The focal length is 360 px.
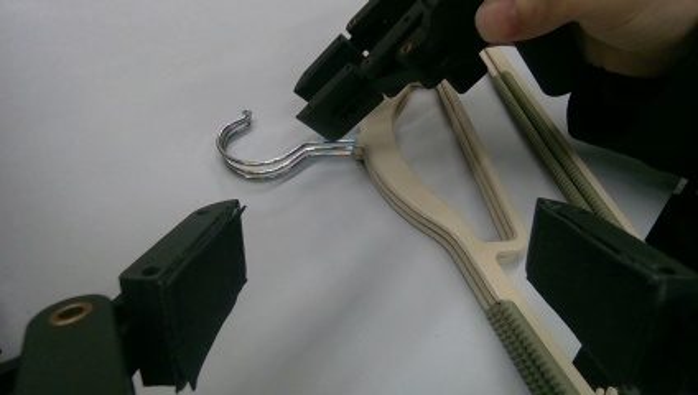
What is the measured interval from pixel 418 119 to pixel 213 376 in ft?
0.62

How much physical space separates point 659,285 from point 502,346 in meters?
0.10

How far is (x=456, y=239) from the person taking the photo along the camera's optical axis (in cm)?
17.7

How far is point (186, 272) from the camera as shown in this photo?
0.223 ft

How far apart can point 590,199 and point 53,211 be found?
0.931ft

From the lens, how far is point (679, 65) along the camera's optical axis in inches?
6.42

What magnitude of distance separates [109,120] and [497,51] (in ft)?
0.98

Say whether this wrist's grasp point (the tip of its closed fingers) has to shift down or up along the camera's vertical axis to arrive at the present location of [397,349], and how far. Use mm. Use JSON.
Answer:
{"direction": "down", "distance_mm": 55}

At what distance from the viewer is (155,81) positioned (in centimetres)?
24.3

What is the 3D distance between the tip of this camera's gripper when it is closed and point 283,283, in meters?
0.07

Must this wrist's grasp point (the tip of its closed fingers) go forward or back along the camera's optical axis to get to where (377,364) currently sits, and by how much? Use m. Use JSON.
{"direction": "forward", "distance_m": 0.029}

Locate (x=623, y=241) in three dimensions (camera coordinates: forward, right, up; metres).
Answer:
(0.074, 0.057, -0.009)

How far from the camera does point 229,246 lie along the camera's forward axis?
0.09 m

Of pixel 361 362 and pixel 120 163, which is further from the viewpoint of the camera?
pixel 120 163

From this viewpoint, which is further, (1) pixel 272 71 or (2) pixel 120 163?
(1) pixel 272 71

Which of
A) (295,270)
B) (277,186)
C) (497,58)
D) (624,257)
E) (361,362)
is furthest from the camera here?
(497,58)

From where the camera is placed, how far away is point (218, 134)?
0.712ft

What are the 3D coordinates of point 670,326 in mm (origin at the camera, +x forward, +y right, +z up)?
(63, 57, -23)

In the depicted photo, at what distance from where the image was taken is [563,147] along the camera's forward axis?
0.738 ft

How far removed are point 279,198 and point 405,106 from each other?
0.12 metres

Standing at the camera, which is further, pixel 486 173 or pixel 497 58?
pixel 497 58

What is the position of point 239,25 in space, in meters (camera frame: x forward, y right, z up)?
(0.299, -0.093, 0.145)

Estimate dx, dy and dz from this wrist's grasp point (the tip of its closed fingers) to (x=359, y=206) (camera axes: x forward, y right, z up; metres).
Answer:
(0.078, -0.004, 0.003)

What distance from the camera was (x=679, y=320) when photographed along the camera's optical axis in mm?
63

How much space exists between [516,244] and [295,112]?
15.4 centimetres

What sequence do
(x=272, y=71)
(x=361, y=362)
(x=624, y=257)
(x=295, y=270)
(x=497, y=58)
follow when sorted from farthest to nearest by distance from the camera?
1. (x=497, y=58)
2. (x=272, y=71)
3. (x=295, y=270)
4. (x=361, y=362)
5. (x=624, y=257)

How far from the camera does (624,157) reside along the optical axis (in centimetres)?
23.6
